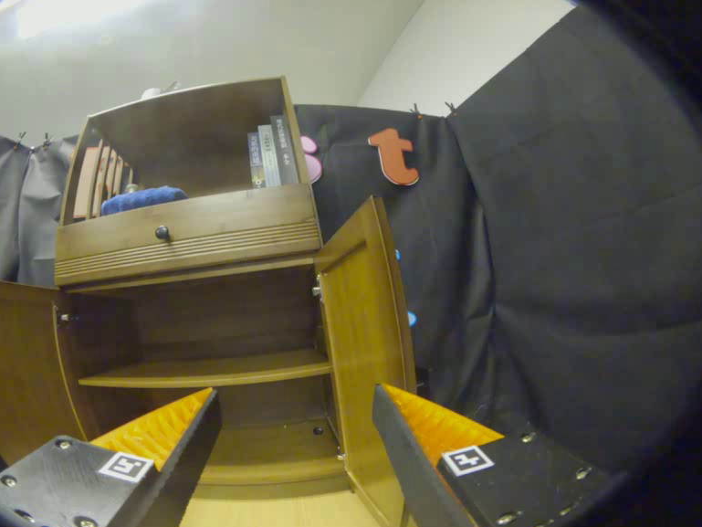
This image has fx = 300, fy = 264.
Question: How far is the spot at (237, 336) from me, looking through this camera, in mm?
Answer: approximately 781 mm

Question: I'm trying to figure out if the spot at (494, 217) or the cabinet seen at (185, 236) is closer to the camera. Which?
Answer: the cabinet seen at (185, 236)

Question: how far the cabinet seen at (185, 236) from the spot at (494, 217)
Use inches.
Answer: approximately 41.9 in

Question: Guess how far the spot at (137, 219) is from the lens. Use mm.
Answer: approximately 445 mm

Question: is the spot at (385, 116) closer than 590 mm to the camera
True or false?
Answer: false

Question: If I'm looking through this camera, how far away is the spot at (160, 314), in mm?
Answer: approximately 720 mm

